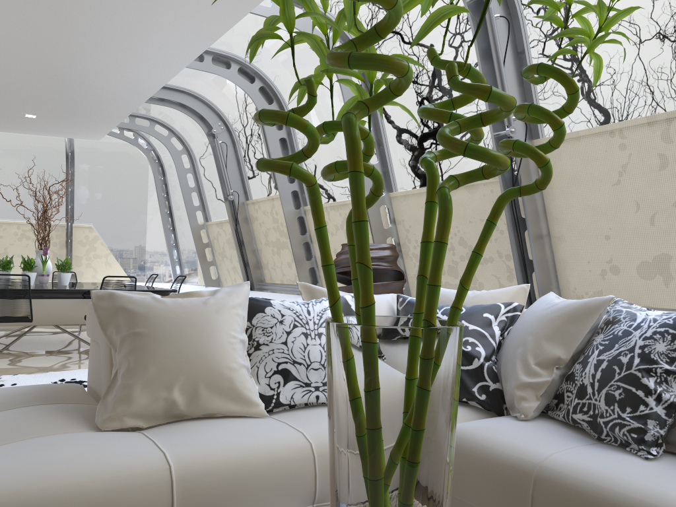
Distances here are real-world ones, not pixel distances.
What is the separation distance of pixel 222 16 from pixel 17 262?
7483 millimetres

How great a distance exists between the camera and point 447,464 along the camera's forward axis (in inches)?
31.5

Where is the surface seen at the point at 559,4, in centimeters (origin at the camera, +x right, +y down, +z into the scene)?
(37, -41, 97)

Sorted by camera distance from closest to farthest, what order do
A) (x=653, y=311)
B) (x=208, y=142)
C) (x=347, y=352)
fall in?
(x=347, y=352) → (x=653, y=311) → (x=208, y=142)

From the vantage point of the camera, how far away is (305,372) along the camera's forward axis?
88.3 inches

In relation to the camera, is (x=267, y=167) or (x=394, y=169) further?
(x=394, y=169)

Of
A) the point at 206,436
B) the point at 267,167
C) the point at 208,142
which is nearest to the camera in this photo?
the point at 267,167

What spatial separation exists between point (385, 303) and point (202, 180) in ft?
22.1

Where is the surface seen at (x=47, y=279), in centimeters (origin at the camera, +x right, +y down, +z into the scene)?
(-361, 32, 727)

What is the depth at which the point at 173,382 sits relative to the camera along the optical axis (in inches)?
78.6

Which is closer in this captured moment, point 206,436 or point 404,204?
point 206,436

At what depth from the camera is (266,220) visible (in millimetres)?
7406

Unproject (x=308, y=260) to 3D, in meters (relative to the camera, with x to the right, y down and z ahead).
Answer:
(-0.34, 0.08, 6.72)

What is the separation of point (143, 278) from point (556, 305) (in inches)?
376

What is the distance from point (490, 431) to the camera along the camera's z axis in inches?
78.8

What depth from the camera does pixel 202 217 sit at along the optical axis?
30.1 feet

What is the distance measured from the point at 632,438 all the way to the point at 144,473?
4.66 feet

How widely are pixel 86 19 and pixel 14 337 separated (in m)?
5.25

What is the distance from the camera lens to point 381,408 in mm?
765

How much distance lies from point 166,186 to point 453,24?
732 cm

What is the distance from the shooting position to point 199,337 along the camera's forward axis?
2083 mm

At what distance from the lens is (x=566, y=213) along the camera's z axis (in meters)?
3.82

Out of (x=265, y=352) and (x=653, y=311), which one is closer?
(x=653, y=311)
